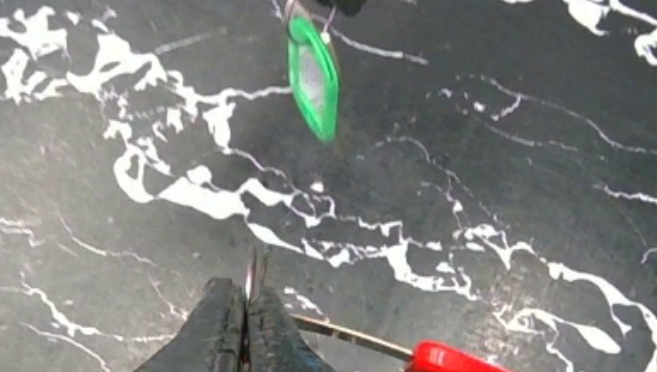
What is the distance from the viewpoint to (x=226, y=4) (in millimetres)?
303

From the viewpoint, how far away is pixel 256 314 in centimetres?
12.3

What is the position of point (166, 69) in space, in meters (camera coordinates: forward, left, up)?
(0.286, 0.064, 0.046)

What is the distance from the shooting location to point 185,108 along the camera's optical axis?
0.280m

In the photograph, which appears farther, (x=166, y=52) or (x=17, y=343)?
(x=166, y=52)

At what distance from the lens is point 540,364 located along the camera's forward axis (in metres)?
0.255

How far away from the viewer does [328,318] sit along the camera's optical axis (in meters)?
0.252

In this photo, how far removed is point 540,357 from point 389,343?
51 millimetres

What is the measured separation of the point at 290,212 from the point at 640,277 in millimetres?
127

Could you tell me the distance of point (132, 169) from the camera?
0.875 feet

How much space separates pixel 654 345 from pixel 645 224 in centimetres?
4.5

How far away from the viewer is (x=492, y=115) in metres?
0.294

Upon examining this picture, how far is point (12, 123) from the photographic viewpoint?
269 mm

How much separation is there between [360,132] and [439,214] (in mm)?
43

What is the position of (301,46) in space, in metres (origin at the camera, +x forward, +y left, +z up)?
(0.185, 0.007, 0.034)

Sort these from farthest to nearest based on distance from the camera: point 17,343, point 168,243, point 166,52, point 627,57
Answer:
1. point 627,57
2. point 166,52
3. point 168,243
4. point 17,343

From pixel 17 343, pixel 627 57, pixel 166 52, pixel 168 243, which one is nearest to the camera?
pixel 17 343

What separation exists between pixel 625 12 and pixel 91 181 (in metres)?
0.230

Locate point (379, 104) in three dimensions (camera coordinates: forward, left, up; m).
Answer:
(0.290, -0.019, 0.031)

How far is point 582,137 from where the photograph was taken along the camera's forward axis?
29.5 cm

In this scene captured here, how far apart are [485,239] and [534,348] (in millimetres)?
41
